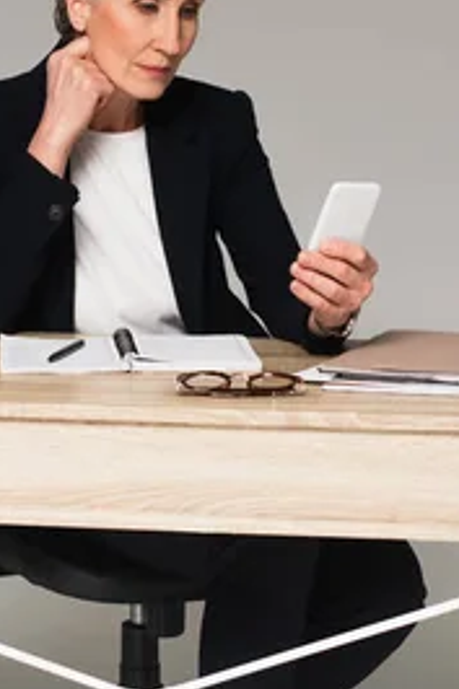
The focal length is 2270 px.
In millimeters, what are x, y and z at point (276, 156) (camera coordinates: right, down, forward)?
(118, -477, 5794)

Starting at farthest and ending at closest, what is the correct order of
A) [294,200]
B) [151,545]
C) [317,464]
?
[294,200], [151,545], [317,464]

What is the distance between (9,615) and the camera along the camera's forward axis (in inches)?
179

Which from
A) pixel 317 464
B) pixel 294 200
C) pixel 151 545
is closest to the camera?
pixel 317 464

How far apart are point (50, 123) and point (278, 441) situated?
2.71 feet

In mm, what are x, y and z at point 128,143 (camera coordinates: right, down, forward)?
(-150, -297, 3371)

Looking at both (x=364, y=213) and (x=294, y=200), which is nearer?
(x=364, y=213)

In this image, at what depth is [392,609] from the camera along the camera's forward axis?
3042 mm

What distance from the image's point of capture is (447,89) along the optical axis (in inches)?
228

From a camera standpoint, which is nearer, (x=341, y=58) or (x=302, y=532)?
(x=302, y=532)

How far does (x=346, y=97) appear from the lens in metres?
5.80

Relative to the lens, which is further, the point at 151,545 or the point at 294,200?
the point at 294,200

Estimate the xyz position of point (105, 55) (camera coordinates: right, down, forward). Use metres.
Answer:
(-0.17, -0.41, 3.19)

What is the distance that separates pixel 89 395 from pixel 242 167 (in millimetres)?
950

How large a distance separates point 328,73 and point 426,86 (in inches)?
9.9

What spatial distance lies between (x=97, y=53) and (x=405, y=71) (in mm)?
2672

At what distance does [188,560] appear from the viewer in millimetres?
3037

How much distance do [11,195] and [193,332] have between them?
402 millimetres

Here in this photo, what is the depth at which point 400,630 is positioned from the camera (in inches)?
124

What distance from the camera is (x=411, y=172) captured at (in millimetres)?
5774

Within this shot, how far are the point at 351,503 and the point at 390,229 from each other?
10.9 ft

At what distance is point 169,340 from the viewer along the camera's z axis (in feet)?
9.77

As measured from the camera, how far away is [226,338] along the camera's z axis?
3.03 metres
